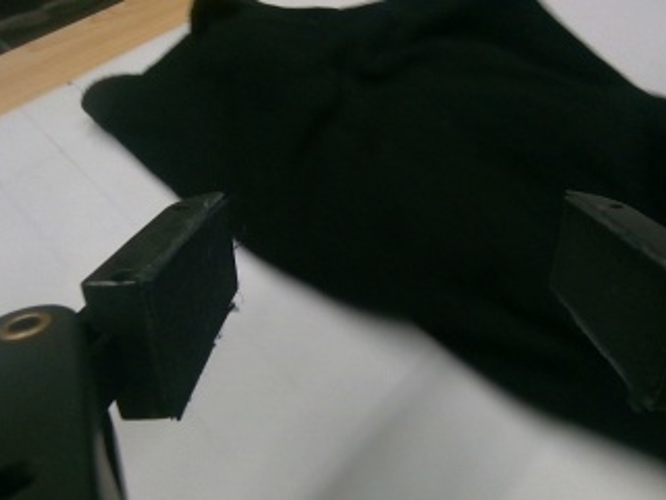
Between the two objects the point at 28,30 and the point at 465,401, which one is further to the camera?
the point at 28,30

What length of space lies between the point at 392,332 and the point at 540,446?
6.1 centimetres

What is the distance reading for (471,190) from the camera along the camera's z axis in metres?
0.194

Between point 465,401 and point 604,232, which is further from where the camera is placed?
point 465,401

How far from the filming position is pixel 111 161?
22.8cm

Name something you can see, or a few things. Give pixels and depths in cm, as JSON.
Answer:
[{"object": "cloth", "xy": [429, 157], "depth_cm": 20.6}]

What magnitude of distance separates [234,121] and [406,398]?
156mm

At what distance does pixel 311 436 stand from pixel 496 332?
0.074 metres

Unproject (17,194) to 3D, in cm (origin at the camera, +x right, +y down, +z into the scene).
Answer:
(-14.5, -2.5, 22.0)

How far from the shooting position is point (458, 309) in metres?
0.166

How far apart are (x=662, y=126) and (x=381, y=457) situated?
18.2 cm

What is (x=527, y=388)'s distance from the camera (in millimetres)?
147

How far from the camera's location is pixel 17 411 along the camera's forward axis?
5.7 centimetres

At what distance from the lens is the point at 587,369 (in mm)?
145

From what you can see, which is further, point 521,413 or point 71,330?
point 521,413

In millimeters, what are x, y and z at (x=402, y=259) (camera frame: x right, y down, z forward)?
(28, 4, 180)

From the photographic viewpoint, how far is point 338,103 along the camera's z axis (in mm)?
227

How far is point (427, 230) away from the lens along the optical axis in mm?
186
